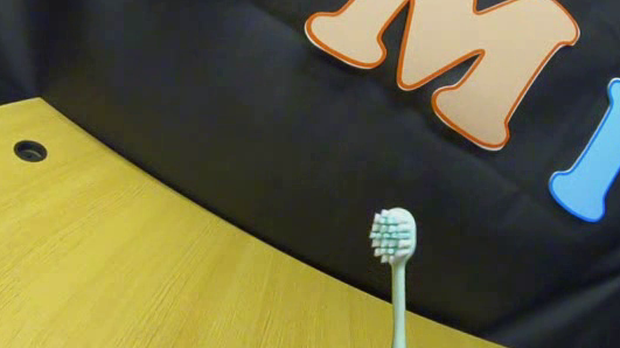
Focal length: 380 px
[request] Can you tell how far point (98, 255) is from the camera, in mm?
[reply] 377 millimetres.
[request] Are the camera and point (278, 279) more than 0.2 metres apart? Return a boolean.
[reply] True
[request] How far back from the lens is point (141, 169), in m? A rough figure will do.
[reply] 0.58 metres.
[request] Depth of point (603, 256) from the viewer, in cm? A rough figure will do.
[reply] 54 centimetres.
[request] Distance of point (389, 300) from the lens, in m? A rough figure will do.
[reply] 0.60 metres.
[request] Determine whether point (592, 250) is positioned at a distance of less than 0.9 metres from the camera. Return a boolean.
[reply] True
